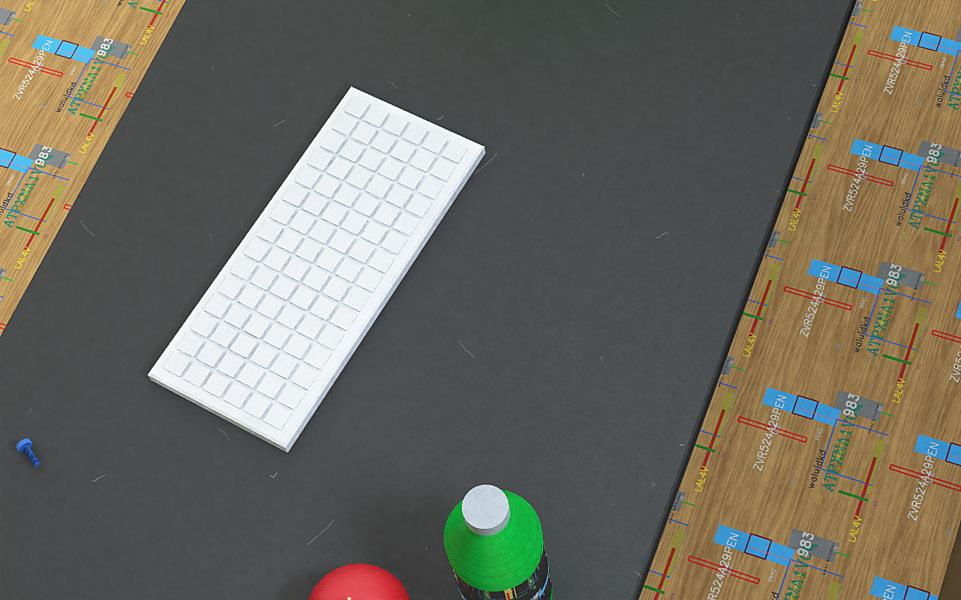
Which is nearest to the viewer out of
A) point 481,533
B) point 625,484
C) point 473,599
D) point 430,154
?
point 481,533

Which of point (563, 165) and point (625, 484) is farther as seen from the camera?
point (563, 165)

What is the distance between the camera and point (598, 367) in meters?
1.384

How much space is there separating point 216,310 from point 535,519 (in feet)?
1.177

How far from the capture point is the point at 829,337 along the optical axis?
213.6cm

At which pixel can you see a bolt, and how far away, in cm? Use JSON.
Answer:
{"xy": [26, 448], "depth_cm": 139.0}

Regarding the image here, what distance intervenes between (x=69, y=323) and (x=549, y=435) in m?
0.400

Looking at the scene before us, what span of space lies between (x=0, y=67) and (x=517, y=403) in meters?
1.313

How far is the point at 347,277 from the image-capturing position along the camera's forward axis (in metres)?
1.421

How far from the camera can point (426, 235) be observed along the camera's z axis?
56.68 inches

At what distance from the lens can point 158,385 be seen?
141.2cm

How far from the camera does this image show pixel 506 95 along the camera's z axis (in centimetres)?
150.5

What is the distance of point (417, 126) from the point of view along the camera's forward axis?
4.854 feet

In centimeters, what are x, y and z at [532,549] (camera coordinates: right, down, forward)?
(3.4, 16.4, 118.4)

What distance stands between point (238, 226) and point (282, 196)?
45 millimetres

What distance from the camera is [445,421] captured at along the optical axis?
54.15 inches

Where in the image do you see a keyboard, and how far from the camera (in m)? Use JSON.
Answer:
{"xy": [317, 268], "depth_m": 1.431}

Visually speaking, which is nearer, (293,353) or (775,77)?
(293,353)

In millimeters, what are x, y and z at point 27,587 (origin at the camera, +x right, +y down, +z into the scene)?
(-339, 216, 1346)
